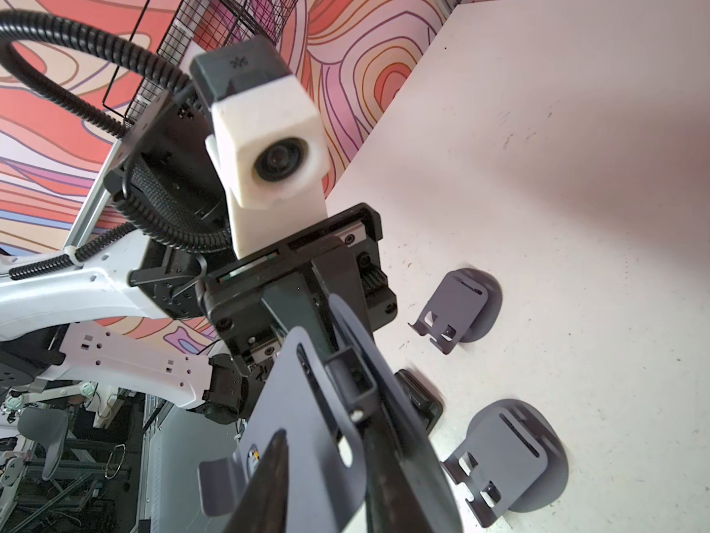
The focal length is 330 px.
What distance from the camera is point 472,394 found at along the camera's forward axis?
373mm

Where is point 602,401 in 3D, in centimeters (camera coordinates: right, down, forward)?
(20.7, 10.6, 30.1)

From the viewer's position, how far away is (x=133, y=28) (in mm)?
492

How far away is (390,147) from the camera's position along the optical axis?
64.3 centimetres

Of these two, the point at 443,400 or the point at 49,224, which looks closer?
the point at 443,400

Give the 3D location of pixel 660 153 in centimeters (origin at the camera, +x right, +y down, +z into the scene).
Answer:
(29.0, -10.1, 33.9)

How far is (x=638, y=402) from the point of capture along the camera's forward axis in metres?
0.286

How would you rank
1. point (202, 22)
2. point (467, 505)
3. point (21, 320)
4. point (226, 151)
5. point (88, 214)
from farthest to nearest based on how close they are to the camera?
point (88, 214)
point (202, 22)
point (467, 505)
point (21, 320)
point (226, 151)

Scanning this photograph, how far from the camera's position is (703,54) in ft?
1.135

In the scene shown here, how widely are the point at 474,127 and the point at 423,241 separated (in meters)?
0.180

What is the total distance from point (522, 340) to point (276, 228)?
302mm

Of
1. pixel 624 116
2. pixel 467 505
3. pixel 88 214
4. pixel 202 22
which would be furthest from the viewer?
pixel 88 214

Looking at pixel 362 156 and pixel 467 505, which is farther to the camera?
pixel 362 156

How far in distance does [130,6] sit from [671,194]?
0.723 metres

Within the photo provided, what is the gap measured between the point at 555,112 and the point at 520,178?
88mm

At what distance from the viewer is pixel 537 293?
1.200ft

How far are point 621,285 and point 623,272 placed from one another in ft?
0.037

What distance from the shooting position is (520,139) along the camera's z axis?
0.450 m

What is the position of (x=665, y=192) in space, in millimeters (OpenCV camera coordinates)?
(282, -64, 325)

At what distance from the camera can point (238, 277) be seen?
15.7 centimetres

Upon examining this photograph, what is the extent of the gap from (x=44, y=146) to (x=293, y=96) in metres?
0.673

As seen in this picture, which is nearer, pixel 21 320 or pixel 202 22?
pixel 21 320

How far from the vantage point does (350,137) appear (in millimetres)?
767
